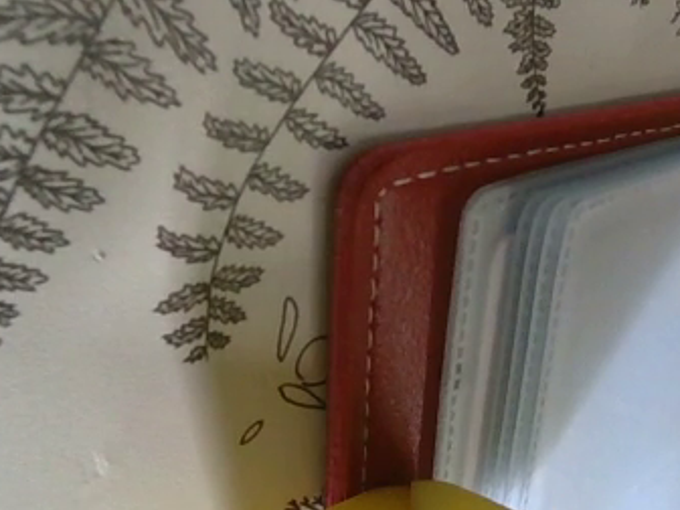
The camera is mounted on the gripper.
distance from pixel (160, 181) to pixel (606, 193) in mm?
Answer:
46mm.
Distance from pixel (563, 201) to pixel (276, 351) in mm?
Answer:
33mm.
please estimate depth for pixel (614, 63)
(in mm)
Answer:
92mm.
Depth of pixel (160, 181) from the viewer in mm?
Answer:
65mm.
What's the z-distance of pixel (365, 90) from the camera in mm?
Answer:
73mm.
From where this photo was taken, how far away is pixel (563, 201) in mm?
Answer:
79mm.
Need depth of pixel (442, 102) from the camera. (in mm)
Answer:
79mm.
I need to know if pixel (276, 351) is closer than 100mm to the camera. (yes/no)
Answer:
Yes.
